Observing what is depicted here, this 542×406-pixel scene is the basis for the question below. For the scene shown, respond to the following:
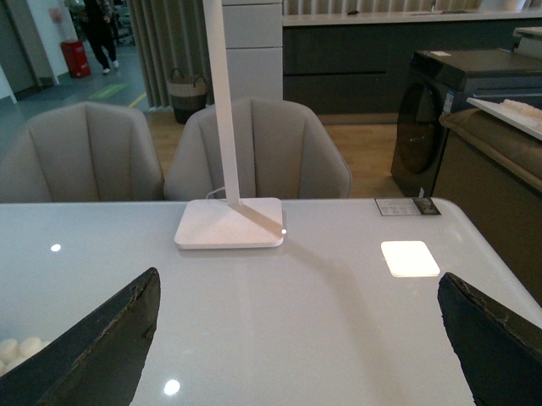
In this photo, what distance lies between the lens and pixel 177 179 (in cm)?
91.8

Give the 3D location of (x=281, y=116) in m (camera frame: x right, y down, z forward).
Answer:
(0.029, -0.259, 0.959)

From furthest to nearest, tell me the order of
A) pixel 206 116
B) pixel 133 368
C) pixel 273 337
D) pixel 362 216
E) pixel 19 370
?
pixel 206 116, pixel 362 216, pixel 273 337, pixel 133 368, pixel 19 370

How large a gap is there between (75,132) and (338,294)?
2.865ft

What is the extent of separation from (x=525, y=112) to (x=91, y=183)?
1.703m

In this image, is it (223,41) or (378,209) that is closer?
(223,41)

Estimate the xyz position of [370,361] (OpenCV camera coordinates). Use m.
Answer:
(0.143, 0.222, 0.481)

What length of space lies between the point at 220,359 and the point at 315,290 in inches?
7.96

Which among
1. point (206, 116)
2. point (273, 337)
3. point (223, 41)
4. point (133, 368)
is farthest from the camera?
point (206, 116)

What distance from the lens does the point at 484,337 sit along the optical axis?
3.16 inches

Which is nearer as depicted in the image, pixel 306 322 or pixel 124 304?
pixel 124 304

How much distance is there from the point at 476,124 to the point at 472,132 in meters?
0.038

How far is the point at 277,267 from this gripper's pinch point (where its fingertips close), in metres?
0.564

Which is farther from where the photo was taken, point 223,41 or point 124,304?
point 223,41

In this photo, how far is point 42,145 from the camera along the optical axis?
964mm

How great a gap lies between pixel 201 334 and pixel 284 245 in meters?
0.260

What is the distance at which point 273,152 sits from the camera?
100.3 cm

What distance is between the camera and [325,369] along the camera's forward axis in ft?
1.556

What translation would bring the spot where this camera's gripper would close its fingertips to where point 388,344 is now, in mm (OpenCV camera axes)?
(168, 185, 404)

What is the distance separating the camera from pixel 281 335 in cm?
52.4

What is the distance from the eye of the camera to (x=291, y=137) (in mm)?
973

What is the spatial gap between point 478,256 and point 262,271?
434mm

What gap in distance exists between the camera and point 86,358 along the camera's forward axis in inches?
2.59

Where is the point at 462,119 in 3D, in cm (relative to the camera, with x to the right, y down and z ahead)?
(91.2, -41.7, 159.3)

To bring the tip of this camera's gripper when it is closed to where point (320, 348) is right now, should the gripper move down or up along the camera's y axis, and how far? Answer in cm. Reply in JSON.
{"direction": "down", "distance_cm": 18.9}

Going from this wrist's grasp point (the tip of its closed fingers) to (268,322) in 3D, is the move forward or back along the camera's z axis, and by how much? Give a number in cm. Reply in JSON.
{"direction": "forward", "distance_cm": 44.4}

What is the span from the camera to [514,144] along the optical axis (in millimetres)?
1299
